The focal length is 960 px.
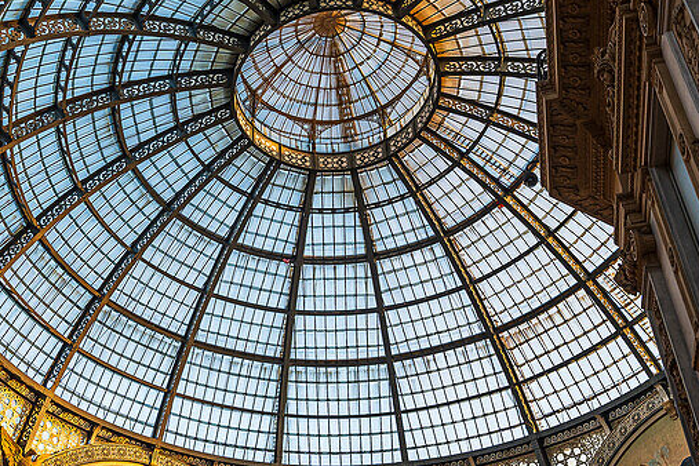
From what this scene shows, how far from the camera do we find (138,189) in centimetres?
4072

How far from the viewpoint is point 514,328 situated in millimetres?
43267

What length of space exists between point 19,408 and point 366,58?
68.0ft

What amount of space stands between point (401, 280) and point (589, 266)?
8.02 meters

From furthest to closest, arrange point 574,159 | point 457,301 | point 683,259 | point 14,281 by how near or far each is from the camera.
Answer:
point 457,301, point 14,281, point 574,159, point 683,259

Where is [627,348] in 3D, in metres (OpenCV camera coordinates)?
(11.16, 4.75, 40.59)

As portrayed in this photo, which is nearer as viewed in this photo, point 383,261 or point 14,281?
point 14,281

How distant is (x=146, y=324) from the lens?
41219mm

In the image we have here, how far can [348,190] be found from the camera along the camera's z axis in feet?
144

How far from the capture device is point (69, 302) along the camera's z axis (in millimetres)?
39105

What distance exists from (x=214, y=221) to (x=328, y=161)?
568 centimetres

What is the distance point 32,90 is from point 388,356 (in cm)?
1988

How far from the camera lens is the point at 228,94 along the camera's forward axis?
4097 cm

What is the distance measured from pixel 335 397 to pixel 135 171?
13892 millimetres

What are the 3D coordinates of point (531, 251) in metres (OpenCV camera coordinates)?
(7.61, 0.87, 42.34)

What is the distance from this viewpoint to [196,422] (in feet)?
136

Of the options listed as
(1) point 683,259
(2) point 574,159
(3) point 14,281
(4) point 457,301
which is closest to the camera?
(1) point 683,259

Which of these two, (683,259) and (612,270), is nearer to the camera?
(683,259)

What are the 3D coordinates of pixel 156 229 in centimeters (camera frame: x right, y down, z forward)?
(-840, -17, 4123)

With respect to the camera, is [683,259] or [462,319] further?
[462,319]

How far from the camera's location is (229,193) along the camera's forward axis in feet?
140

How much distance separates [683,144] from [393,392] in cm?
3191

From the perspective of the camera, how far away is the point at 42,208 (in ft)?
124
